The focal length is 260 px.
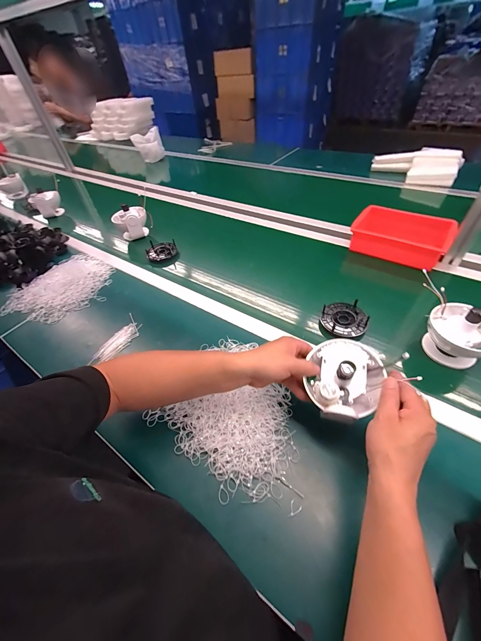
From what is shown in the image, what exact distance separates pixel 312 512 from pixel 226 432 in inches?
6.54

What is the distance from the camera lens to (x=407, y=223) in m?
0.773

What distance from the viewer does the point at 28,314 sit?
70.9 cm

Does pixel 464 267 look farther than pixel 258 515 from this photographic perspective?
Yes

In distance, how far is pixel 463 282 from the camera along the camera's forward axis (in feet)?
2.289

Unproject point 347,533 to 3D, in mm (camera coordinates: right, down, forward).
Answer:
(145, 290, 352)

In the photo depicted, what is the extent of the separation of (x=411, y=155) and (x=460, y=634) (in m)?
1.392

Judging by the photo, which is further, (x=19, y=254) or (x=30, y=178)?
(x=30, y=178)

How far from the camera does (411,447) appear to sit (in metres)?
0.281

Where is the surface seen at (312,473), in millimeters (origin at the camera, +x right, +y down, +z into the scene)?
(113, 241, 407)

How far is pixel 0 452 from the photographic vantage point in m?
0.213

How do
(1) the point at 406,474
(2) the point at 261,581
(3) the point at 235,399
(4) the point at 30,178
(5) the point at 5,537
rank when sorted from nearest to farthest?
(5) the point at 5,537
(1) the point at 406,474
(2) the point at 261,581
(3) the point at 235,399
(4) the point at 30,178

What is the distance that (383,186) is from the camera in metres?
1.092

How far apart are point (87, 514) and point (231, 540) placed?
9.00 inches

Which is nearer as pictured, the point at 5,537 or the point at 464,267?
the point at 5,537

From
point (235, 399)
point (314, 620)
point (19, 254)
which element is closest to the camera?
point (314, 620)

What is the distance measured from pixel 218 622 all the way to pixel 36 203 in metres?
1.379

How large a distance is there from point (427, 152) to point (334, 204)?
1.277ft

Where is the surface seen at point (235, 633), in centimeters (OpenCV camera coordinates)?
(-0.5, 29.7, 24.6)

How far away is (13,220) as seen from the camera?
1077 millimetres

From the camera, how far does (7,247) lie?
85.8cm

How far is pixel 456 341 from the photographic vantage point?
0.462 metres

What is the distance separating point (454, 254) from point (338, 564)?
743 millimetres
